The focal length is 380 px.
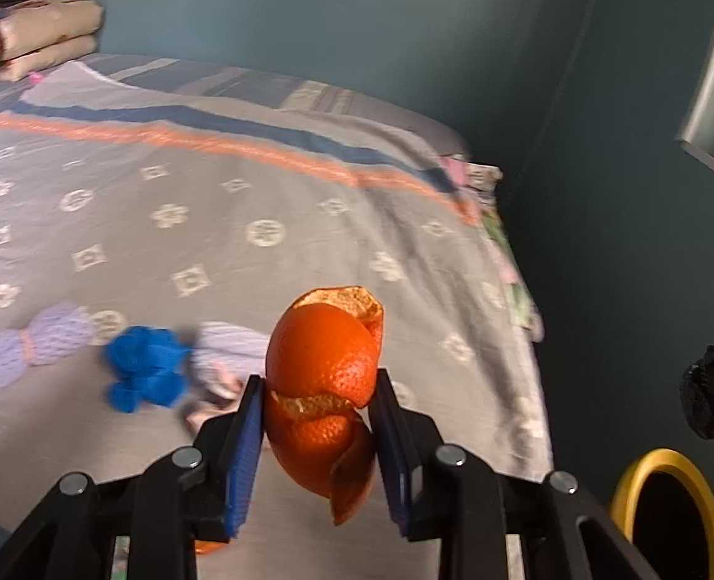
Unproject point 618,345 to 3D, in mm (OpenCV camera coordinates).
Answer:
(615, 127, 734)

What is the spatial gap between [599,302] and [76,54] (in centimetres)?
220.1

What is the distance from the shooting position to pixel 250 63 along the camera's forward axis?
1387 mm

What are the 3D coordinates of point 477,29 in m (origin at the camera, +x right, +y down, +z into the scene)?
(0.504, -1.016, 1.199)

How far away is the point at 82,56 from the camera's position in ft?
3.929

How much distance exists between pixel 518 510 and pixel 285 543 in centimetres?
23.7

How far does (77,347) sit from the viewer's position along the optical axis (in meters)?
0.280

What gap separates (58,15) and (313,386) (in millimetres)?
1852

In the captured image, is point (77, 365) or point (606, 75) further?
point (606, 75)

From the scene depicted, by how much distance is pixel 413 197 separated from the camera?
2.031 feet

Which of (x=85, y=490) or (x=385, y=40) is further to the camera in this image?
(x=385, y=40)

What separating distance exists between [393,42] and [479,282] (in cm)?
124.7

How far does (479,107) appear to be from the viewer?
1.399 m

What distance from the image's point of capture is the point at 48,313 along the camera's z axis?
27.1 centimetres

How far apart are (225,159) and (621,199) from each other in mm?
979

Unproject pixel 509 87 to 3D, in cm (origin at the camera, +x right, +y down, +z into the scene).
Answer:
(64.7, -82.1, 132.2)

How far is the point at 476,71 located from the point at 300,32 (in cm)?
72.9

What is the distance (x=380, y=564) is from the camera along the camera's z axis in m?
0.239

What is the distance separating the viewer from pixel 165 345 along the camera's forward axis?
0.969 ft

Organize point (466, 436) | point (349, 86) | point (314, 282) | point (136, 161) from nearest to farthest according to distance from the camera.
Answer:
point (466, 436), point (314, 282), point (136, 161), point (349, 86)

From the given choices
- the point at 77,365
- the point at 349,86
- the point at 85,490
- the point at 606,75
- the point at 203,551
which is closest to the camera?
the point at 85,490

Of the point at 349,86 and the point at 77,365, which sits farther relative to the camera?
the point at 349,86

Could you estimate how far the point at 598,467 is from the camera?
0.646 metres
